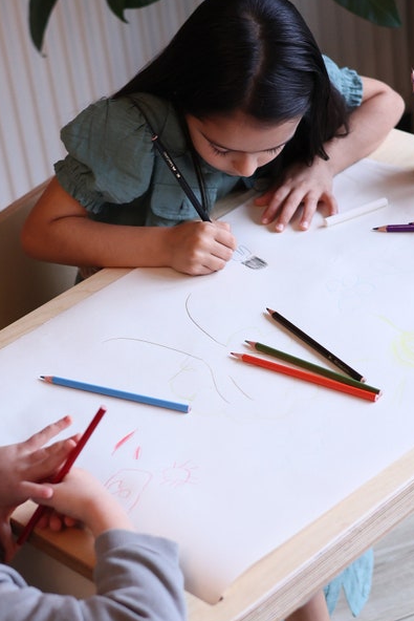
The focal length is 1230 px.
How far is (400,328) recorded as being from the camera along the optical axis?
4.16 ft

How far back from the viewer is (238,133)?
56.6 inches

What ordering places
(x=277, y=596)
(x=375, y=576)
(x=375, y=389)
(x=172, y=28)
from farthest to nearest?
(x=172, y=28) > (x=375, y=576) > (x=375, y=389) > (x=277, y=596)

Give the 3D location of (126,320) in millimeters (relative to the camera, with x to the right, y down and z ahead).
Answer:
(-88, 11, 1343)

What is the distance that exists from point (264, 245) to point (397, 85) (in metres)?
1.68

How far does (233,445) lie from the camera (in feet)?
3.76

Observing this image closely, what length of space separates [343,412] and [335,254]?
0.95ft

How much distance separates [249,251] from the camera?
4.74 ft

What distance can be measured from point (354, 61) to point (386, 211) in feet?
5.02

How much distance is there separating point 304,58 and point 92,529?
669 millimetres

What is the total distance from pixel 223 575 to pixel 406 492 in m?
0.18

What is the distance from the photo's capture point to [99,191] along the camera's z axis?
1.52 m

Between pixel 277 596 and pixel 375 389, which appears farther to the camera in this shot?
pixel 375 389

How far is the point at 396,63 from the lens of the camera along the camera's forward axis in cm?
296

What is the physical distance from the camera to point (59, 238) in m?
1.50

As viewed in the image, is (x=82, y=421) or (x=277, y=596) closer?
(x=277, y=596)

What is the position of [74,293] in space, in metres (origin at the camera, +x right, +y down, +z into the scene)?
(-0.15, -0.02, 1.41)

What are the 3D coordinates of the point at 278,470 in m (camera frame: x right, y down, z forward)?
(0.06, 0.14, 1.11)

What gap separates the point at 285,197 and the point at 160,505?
533mm

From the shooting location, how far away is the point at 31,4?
91.5 inches

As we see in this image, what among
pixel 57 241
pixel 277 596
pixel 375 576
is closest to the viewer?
pixel 277 596

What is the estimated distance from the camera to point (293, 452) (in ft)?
3.70
